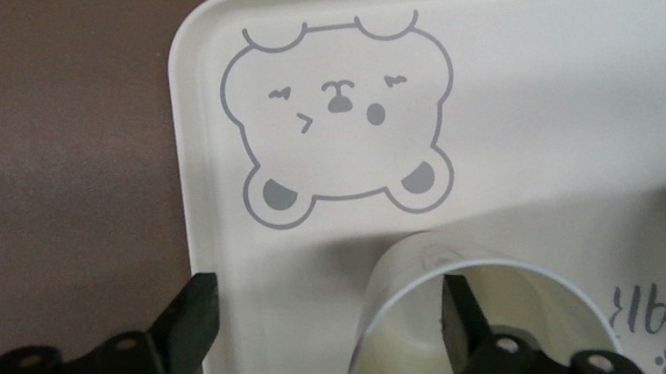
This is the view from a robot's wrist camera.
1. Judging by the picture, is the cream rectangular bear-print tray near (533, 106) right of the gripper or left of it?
right
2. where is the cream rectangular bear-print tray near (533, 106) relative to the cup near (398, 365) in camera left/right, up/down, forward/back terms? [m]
right: 0.062 / up: 0.113 / forward: 0.008
